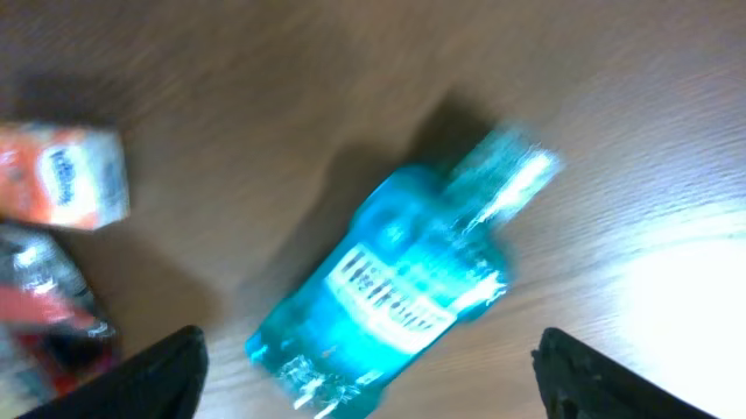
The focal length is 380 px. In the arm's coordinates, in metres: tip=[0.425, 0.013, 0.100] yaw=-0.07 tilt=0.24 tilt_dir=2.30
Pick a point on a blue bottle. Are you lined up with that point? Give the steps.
Blue bottle: pixel (410, 278)
Spot straight below the gripper: (399, 246)
Gap right in the image ≈ 0.005 m
Gap up in the image ≈ -0.014 m
Image right, in the arm's axes = (cos(yaw), sin(yaw)) = (cos(-0.07), sin(-0.07)) = (0.998, -0.070)
Image up, in the arm's axes = (-sin(yaw), cos(yaw)) = (0.070, 0.998)
Move = gap right × image right + gap up × image up = 0.005 × (0.998, -0.070) + (-0.014) × (0.070, 0.998) = (0.004, -0.014) m
Target = tip + move = (0.425, 0.013) + (0.004, -0.014) = (0.429, -0.001) m
Length of the move = √(0.004² + (-0.014)²) = 0.015 m
Lined up (within 0.02 m)? 0.015 < 0.02, so yes
